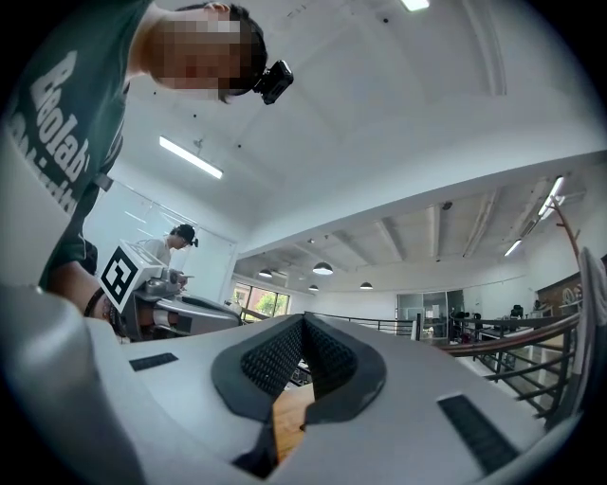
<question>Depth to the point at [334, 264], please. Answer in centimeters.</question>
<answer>607.8 centimeters.</answer>
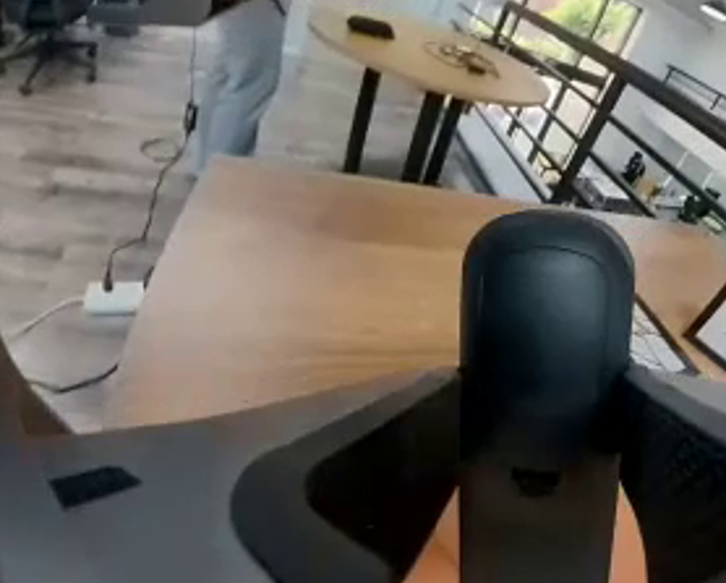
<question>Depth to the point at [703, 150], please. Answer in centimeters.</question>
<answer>492.0 centimeters.</answer>
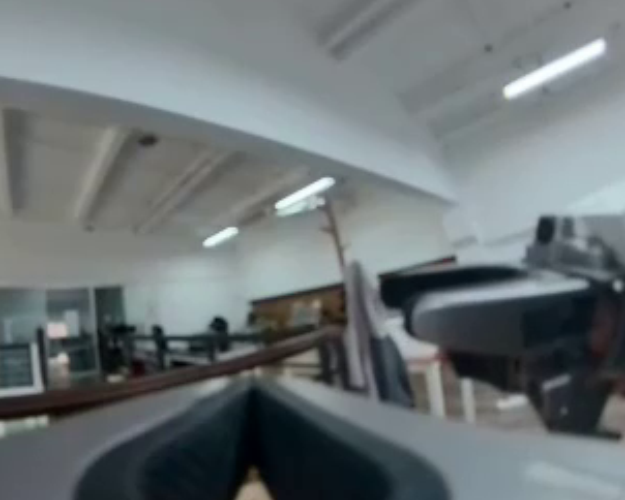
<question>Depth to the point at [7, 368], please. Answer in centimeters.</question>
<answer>374.0 centimeters.</answer>
